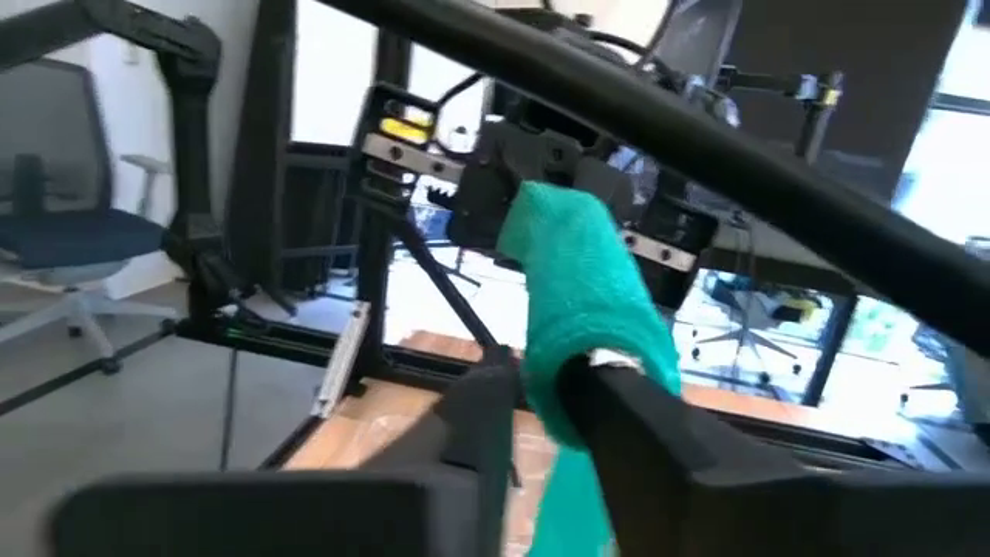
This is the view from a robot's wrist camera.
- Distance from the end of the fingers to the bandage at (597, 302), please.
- The fingertips are 0.7 in from the bandage at (597, 302).
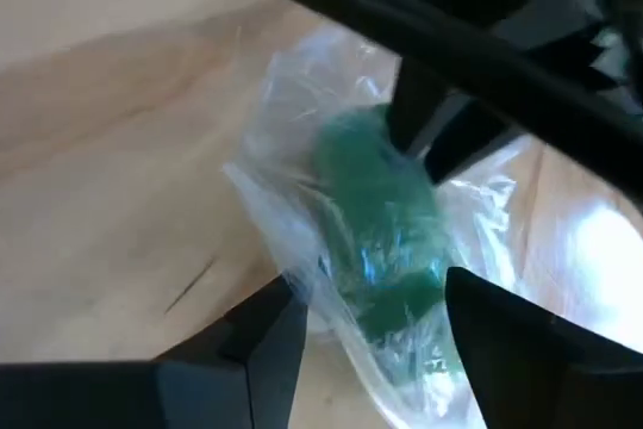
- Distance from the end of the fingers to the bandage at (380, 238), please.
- The fingertips are 1.0 in from the bandage at (380, 238).
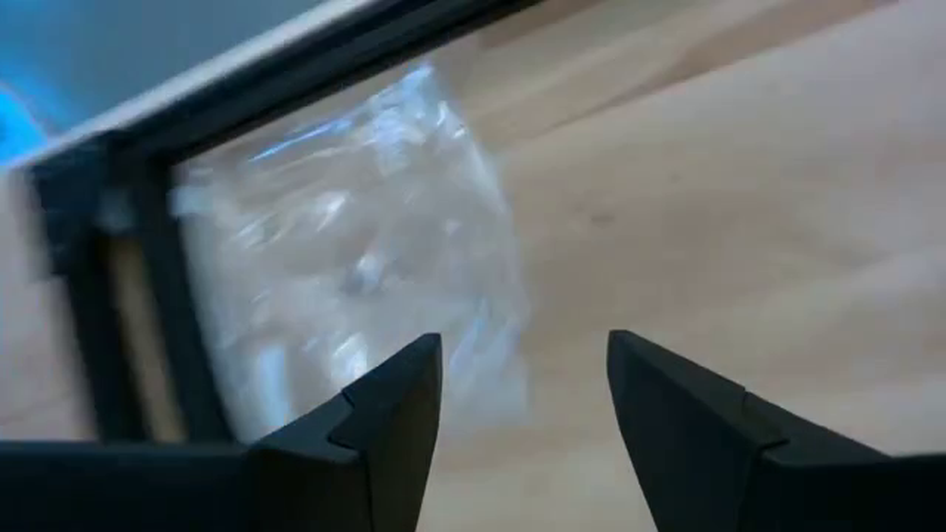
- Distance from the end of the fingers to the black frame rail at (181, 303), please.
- The fingertips are 8.7 in from the black frame rail at (181, 303).
